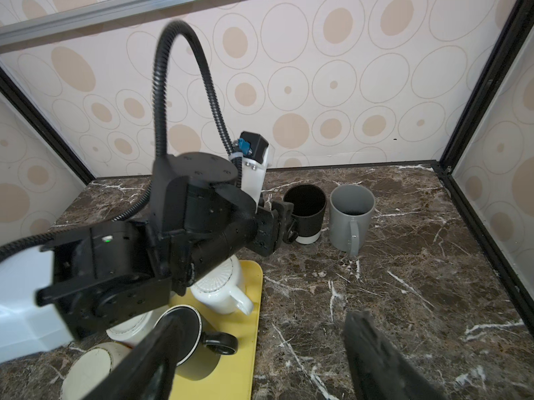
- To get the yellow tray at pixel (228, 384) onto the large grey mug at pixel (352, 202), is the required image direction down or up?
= up
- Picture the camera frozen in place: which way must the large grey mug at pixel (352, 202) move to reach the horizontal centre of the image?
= left
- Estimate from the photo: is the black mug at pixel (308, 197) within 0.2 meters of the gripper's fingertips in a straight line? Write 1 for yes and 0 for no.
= 0
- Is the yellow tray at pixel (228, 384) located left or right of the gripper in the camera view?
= left
